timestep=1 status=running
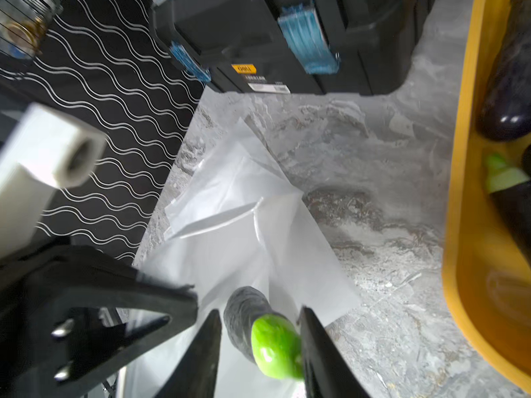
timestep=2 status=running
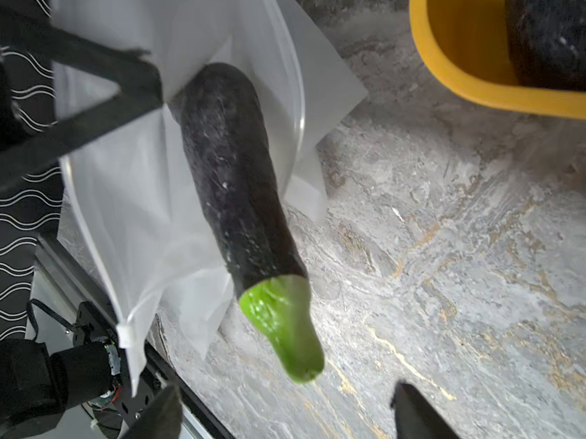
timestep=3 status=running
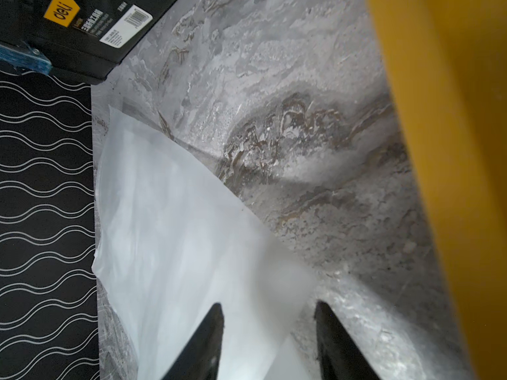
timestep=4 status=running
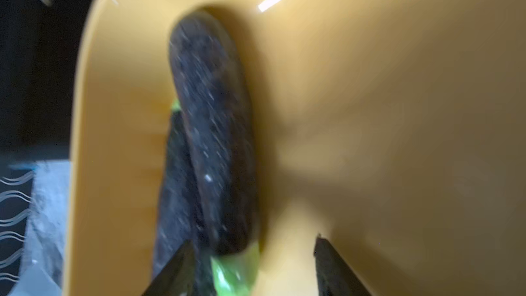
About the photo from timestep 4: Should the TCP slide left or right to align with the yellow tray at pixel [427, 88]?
Right.

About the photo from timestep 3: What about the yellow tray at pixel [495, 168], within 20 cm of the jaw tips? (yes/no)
Yes.

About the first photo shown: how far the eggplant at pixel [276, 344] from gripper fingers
Approximately 1.3 cm.

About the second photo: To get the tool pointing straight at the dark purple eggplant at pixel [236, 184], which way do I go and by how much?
2.2 cm to the left / 4.1 cm up.

